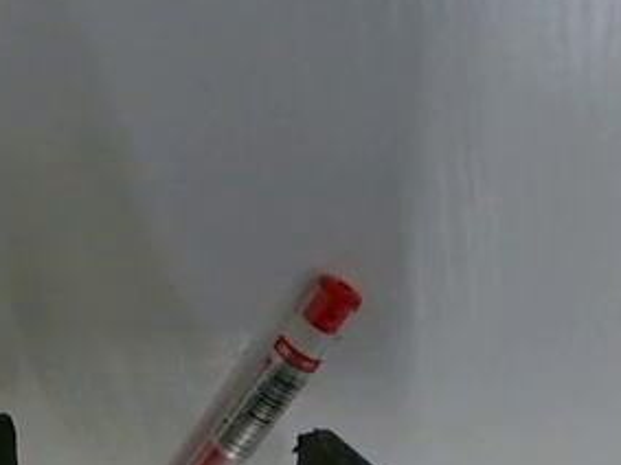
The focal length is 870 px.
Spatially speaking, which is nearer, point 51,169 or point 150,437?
point 51,169

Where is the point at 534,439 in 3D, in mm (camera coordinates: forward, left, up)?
(176, -44, -42)

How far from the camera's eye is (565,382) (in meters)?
0.172

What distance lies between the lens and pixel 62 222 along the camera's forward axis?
0.143 m

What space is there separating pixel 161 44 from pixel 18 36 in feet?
0.072

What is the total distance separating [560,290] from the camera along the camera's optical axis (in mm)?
164

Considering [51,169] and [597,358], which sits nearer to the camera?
[51,169]

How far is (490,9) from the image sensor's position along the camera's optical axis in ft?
0.467

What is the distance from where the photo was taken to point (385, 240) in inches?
6.07

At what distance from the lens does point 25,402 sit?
6.11 inches

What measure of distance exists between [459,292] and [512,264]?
1.0 centimetres

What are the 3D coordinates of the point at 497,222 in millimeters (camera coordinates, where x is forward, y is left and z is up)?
(156, -32, 1)

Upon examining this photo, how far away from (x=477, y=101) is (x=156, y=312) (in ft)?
0.211

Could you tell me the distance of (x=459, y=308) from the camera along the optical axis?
16.2cm

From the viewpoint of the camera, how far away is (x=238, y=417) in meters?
0.161

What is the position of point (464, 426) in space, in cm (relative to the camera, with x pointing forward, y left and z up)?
(17.2, -3.0, -3.8)

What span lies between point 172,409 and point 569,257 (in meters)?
0.077

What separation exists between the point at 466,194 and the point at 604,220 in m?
0.026

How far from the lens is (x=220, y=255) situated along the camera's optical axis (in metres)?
0.150

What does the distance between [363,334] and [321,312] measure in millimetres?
11
